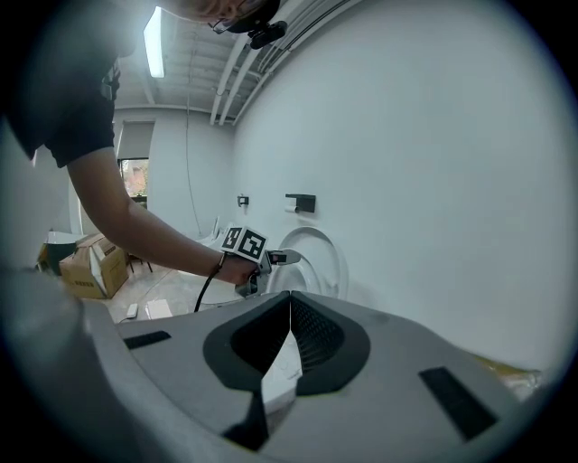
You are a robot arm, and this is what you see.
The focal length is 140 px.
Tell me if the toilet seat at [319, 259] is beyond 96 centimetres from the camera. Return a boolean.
false
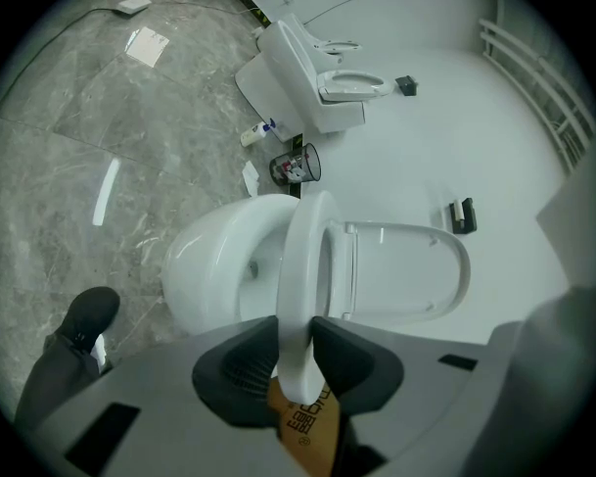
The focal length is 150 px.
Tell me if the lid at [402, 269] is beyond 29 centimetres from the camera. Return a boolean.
true
